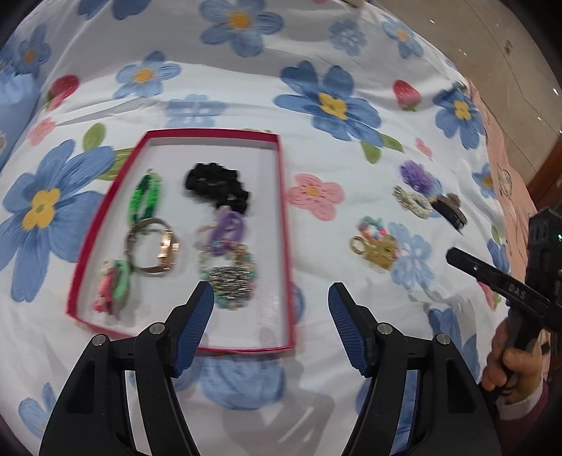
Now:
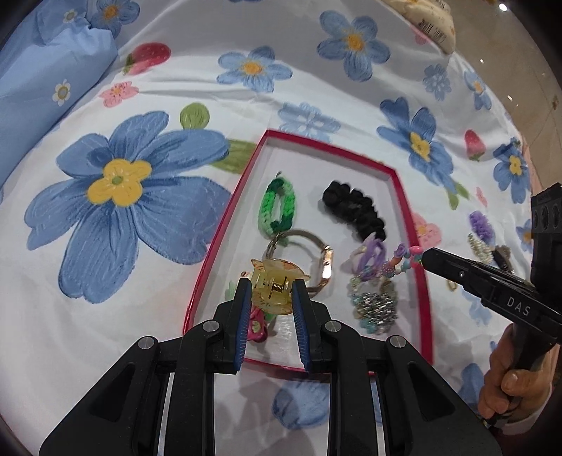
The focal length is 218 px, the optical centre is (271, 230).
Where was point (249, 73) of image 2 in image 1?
[140, 82]
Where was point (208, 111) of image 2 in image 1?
[105, 128]
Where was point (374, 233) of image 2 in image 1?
[227, 207]
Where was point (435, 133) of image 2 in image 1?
[354, 89]
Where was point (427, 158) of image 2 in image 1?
[344, 115]
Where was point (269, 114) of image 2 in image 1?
[156, 115]
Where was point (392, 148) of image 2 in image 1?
[291, 114]
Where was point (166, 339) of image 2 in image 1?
[66, 319]
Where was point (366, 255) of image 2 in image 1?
[217, 230]
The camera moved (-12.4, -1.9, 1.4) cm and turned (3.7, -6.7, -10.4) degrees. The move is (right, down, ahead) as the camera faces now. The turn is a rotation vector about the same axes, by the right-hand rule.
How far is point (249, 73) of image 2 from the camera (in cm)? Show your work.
Same point in image 1: (140, 82)
Lens distortion: too large to triangulate
Depth ~ 32.8 cm
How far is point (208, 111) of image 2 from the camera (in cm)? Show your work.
Same point in image 1: (105, 128)
Lens distortion: too large to triangulate
Depth ~ 29.7 cm
